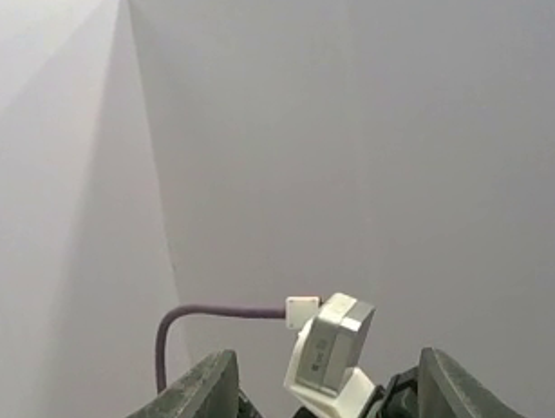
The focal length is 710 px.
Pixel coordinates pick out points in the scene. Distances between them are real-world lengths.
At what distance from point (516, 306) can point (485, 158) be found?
0.591 feet

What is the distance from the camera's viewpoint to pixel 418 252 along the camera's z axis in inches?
35.26

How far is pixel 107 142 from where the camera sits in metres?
1.105

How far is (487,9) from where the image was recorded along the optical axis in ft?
2.634

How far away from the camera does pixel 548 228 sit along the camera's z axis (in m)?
0.788

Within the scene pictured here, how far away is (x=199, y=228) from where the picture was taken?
1126mm

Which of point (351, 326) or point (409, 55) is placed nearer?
point (351, 326)

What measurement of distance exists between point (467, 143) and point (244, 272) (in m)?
0.408

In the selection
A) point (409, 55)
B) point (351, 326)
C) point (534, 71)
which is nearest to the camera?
point (351, 326)

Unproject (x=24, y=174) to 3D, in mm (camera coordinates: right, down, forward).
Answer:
(-345, -45, 1006)

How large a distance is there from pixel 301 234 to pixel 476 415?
35.75 inches

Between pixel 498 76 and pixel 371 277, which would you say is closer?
pixel 498 76

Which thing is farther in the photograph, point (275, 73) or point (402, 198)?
point (275, 73)

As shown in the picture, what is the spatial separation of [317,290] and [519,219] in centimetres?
31.4

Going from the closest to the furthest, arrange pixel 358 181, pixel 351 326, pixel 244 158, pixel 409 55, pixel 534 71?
pixel 351 326, pixel 534 71, pixel 409 55, pixel 358 181, pixel 244 158

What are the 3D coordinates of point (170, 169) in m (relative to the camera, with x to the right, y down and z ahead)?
(-0.166, -0.061, 1.145)

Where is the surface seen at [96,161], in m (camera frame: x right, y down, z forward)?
(-0.267, -0.068, 1.089)

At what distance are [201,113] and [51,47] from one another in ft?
0.740

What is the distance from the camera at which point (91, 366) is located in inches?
41.65

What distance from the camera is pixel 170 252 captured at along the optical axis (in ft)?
3.853

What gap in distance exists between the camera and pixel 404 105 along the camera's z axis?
0.882 m

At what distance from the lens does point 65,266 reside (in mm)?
1040

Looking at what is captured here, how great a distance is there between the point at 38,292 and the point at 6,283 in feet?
0.159
